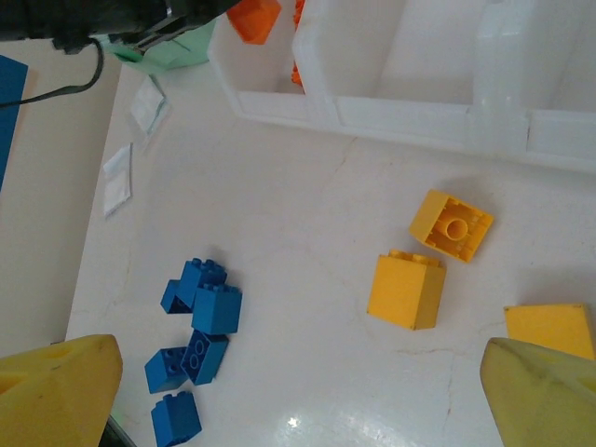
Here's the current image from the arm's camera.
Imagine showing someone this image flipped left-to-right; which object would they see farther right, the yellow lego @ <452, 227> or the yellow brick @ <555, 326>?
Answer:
The yellow lego
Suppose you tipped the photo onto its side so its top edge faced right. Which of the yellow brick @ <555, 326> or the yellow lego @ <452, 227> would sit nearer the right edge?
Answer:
The yellow lego
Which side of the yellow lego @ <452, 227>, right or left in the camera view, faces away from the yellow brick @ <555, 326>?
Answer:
Left
